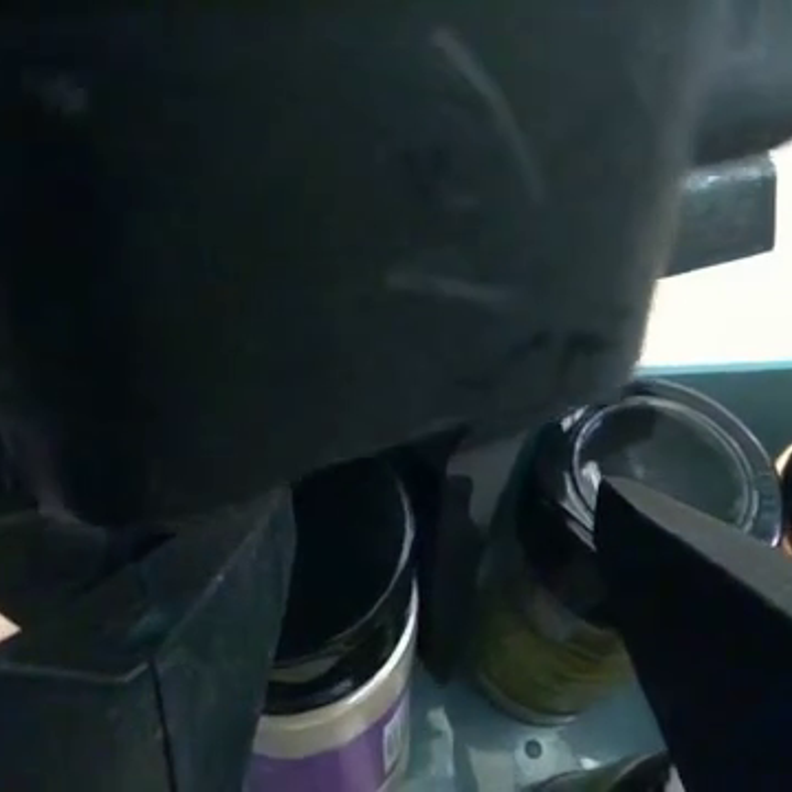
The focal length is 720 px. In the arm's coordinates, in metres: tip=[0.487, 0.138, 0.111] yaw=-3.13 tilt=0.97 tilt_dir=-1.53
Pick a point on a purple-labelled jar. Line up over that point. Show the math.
Purple-labelled jar: pixel (342, 641)
Where the gripper would land: (438, 561)
Gap right in the image ≈ -0.015 m
Gap up in the image ≈ -0.017 m
Image right, in the arm's axes = (cos(yaw), sin(yaw)) = (cos(-3.13), sin(-3.13)) = (-1.000, -0.012)
Image up, in the arm's axes = (-sin(yaw), cos(yaw)) = (0.012, -1.000)
Move = gap right · image right + gap up · image up = -0.015 · (-1.000, -0.012) + (-0.017) · (0.012, -1.000) = (0.015, 0.017) m
New position = tip + move = (0.487, 0.138) + (0.015, 0.017) = (0.502, 0.155) m
Distance to move = √(0.015² + 0.017²) = 0.023 m
Lined up already (within 0.02 m)? 0.023 ≥ 0.02, so no
